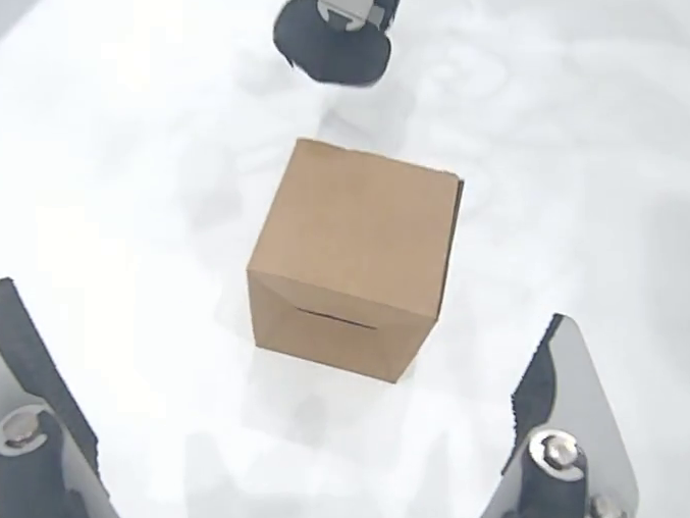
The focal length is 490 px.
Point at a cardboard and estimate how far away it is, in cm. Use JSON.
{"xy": [354, 244], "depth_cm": 21.1}
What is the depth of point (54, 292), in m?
0.285
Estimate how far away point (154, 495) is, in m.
0.231
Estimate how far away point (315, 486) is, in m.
0.236
